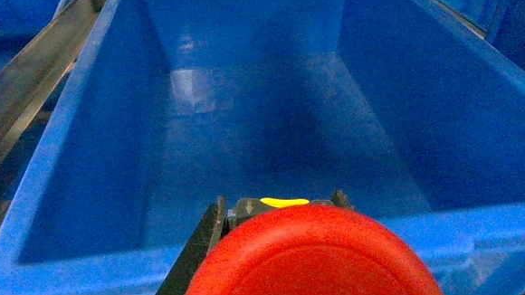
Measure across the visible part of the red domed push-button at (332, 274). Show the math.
Physical span ≈ 4.0 cm
Edge pixels: (195, 274), (432, 274)
Span in pixels = 432 − 195 = 237 px
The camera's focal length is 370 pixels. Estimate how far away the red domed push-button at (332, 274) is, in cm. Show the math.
Depth = focal length × physical span ÷ span in pixels = 370 × 4.0 ÷ 237 = 6.2 cm
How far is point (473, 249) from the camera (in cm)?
16.6
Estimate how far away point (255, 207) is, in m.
0.094
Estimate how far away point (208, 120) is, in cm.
52.8
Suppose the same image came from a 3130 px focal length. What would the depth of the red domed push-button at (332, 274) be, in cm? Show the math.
Depth = focal length × physical span ÷ span in pixels = 3130 × 4.0 ÷ 237 = 52.8 cm
